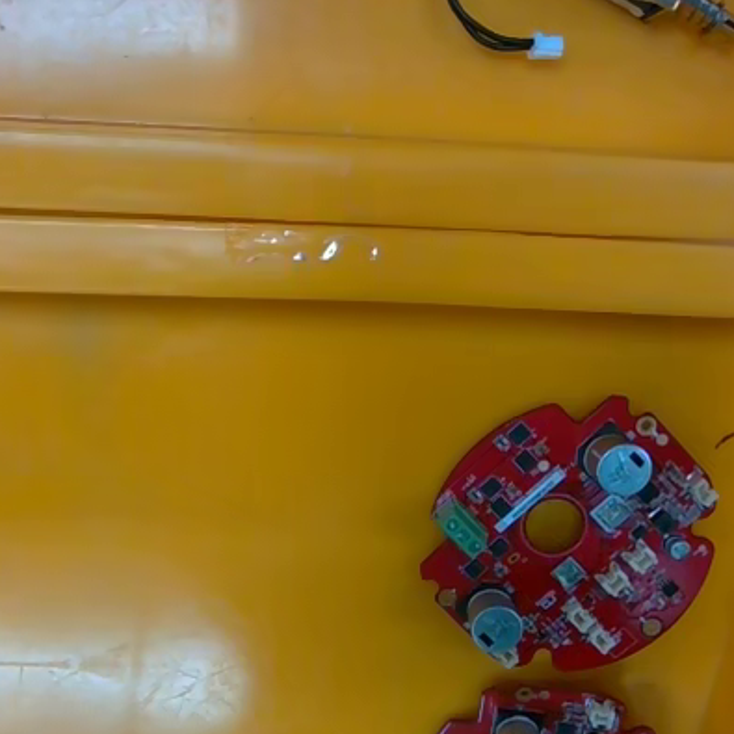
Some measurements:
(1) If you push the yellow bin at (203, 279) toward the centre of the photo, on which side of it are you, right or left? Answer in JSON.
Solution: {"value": "left"}
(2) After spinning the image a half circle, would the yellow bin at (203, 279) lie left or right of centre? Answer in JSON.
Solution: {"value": "right"}
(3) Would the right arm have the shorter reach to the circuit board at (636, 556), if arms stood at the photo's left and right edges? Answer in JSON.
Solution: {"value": "yes"}
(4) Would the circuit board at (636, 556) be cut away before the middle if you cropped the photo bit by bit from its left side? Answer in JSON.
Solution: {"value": "no"}
